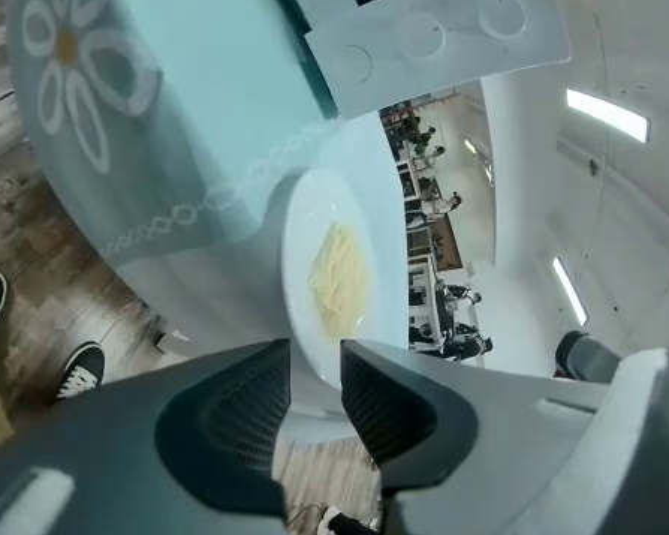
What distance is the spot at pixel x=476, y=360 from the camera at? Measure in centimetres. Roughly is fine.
approx. 387 centimetres
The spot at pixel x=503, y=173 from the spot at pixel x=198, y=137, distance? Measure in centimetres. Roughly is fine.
approx. 463 centimetres
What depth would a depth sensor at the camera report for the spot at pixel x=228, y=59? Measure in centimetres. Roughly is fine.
approx. 8 centimetres
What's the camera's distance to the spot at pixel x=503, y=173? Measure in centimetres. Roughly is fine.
approx. 324 centimetres
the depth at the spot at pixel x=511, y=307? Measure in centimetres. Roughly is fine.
approx. 408 centimetres
